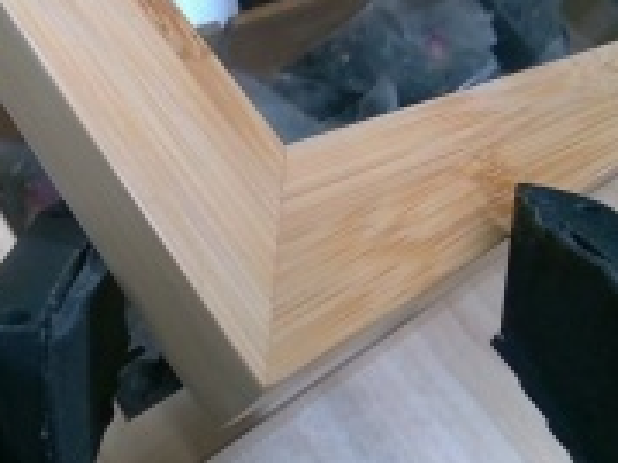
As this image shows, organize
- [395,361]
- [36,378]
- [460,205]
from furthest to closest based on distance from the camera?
1. [395,361]
2. [460,205]
3. [36,378]

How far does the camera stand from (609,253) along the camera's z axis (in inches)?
3.28

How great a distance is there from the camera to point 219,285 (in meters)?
0.08

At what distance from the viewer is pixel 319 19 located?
19.5 cm

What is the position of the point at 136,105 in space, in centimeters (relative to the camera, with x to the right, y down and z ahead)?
(-2.1, -1.5, 8.9)

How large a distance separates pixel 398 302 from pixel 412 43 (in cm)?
12.3

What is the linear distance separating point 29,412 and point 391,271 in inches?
1.83

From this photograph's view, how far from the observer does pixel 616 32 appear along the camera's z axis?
0.812 ft

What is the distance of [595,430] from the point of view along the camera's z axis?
8.3 cm

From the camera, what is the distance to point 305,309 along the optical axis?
0.282 ft

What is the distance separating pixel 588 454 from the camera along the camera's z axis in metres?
0.09

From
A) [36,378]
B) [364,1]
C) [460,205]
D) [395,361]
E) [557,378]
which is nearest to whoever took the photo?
[36,378]

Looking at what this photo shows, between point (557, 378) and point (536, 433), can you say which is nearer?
point (557, 378)

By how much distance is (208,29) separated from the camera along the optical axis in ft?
0.56

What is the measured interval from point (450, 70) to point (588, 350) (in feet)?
0.43

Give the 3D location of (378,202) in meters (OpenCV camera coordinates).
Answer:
(0.009, -0.004, 0.103)

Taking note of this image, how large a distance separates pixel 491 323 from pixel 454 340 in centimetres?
1.7

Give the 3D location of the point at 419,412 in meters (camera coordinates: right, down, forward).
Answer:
(0.032, 0.053, 0.229)

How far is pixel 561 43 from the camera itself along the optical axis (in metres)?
0.24

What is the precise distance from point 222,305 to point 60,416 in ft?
0.07

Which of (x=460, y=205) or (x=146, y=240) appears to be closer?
(x=146, y=240)

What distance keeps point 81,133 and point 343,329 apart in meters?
0.04

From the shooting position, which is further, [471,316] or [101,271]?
[471,316]
